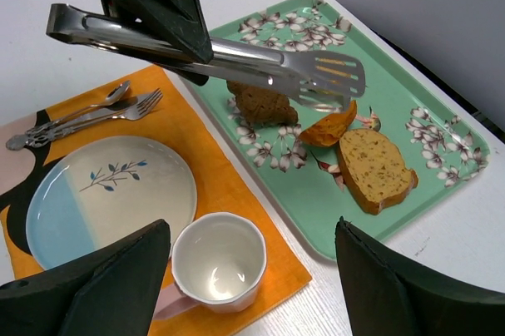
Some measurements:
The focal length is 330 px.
<question>Quick one: lateral offset from the jaws to the bread at pixel x=378, y=179 in m?</question>
<answer>right by 0.151 m</answer>
<question>Lateral offset direction of the white mug relative to the TCP: left or right?</question>
<answer>left</answer>
<question>What advance is still needed to bring the fingertips level with the bread at pixel x=378, y=179 in m?</question>
<answer>0.201 m</answer>
